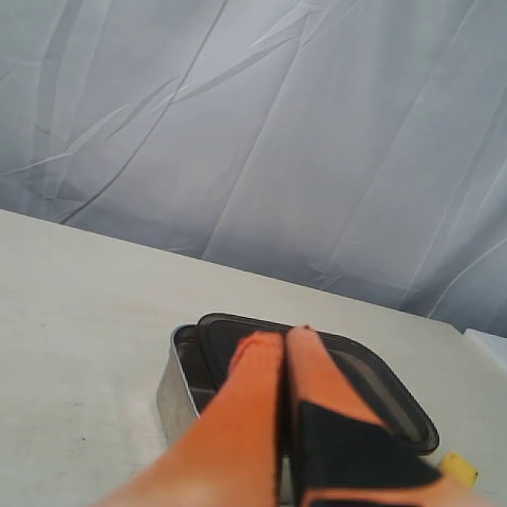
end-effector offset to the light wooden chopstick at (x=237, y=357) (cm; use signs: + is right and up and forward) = Not in view.
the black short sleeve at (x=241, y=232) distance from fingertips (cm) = No black short sleeve in this image.
